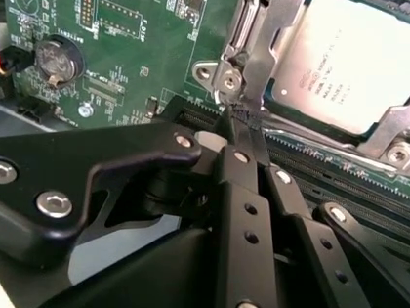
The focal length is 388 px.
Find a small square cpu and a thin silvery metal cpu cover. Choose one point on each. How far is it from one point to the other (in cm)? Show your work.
Small square cpu: pixel (356, 67), depth ≈ 12.8 cm
Thin silvery metal cpu cover: pixel (280, 1), depth ≈ 12.5 cm
Difference in the image plane ≈ 3.3 cm
Depth difference = 12.8 − 12.5 = 0.3 cm
Total distance = √(difference in the image plane² + depth difference²) = √(3.3² + 0.3²) = 3.3 cm
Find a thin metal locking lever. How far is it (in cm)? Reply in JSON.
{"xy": [218, 96], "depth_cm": 16.5}
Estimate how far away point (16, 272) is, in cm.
6.8
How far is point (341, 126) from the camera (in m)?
0.143
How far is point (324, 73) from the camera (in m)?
0.133
